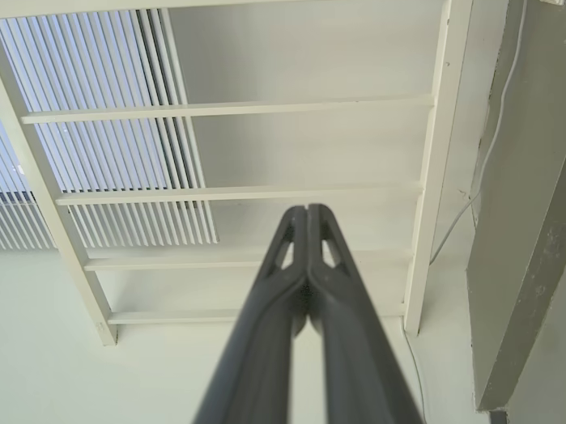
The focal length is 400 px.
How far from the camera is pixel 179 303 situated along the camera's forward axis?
1.183m

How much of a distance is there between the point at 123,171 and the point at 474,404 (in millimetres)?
1113

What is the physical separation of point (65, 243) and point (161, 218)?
239mm

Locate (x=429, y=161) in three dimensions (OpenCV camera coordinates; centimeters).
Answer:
(29.7, -10.2, 79.1)

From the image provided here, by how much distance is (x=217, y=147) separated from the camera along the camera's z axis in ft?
3.564

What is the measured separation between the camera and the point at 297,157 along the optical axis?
42.89 inches

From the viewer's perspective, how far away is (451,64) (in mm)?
679

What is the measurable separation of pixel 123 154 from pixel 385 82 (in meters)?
0.682

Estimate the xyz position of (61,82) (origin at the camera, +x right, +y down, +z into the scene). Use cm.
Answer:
(-51.1, -29.7, 90.1)

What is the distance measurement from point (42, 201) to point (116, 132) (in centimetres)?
23.2

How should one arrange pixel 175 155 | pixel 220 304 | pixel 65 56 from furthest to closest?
pixel 220 304, pixel 175 155, pixel 65 56

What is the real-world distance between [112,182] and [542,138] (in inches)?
39.24

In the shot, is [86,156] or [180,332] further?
[180,332]

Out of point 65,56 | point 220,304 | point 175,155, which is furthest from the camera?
point 220,304

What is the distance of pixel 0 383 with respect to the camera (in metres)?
1.195

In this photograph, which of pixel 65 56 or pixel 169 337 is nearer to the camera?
pixel 65 56

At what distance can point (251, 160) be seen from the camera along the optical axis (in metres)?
1.104

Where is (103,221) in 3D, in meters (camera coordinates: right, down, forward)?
(-0.501, 0.025, 1.121)

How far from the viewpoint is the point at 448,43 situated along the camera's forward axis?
659mm

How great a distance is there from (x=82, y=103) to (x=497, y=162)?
972 mm

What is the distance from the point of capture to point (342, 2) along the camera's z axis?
33.83 inches

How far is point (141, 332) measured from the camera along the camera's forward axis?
1.205 meters

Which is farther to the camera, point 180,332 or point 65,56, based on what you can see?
point 180,332
